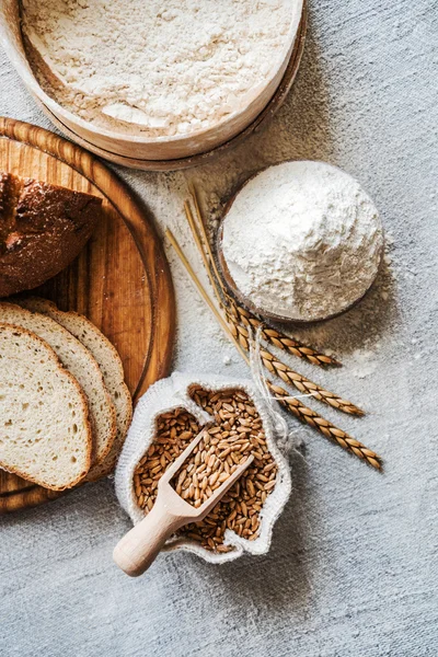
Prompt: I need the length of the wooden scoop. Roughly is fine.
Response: 95 millimetres.

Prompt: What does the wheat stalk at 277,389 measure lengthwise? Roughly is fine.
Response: 194 millimetres.

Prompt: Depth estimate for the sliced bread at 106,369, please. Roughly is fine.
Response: 570 millimetres.

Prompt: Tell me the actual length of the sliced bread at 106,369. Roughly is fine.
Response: 106 millimetres.

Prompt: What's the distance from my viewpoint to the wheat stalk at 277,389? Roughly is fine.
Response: 571 millimetres.

